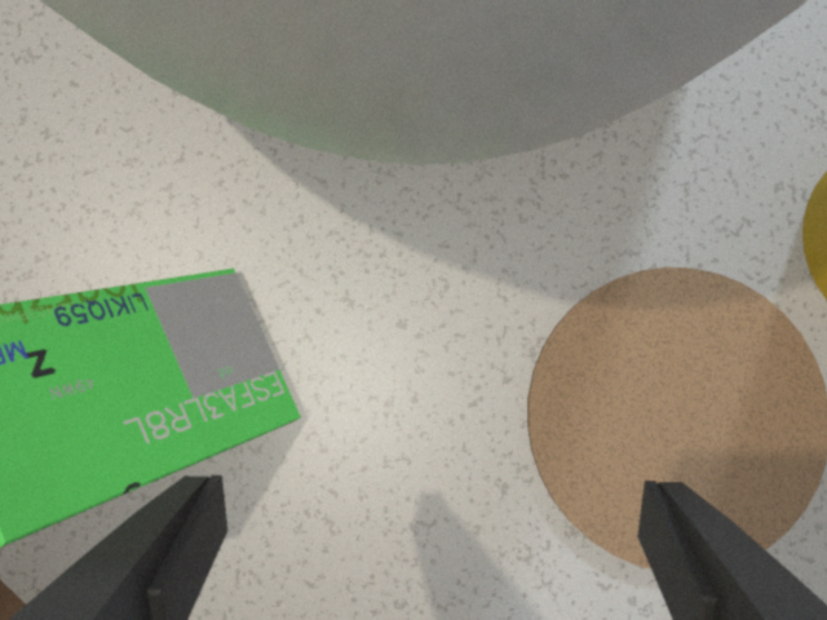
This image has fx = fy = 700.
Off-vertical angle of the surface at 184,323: 37°
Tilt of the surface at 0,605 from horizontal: 90°
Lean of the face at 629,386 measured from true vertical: 90°
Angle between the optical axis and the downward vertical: 7°
